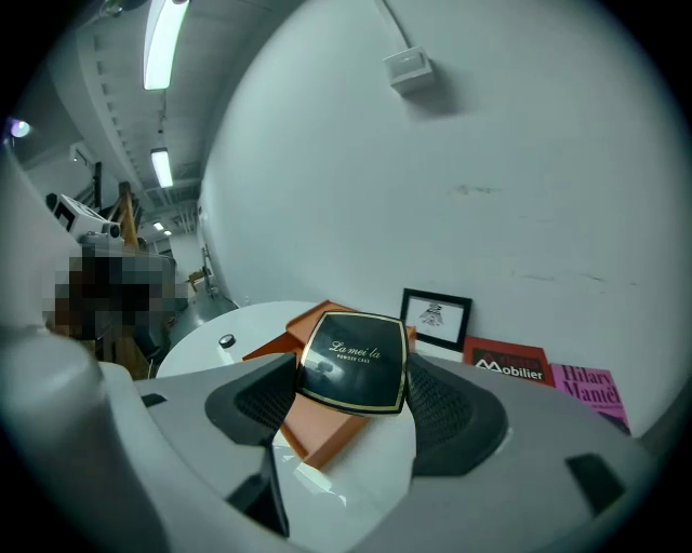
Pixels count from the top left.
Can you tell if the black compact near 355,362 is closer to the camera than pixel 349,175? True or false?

true

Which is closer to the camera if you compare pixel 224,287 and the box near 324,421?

the box near 324,421

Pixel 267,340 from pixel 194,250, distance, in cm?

530.4 cm

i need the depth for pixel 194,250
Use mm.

3638 mm

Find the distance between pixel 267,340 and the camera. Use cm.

41.9 cm

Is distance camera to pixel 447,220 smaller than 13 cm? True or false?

false

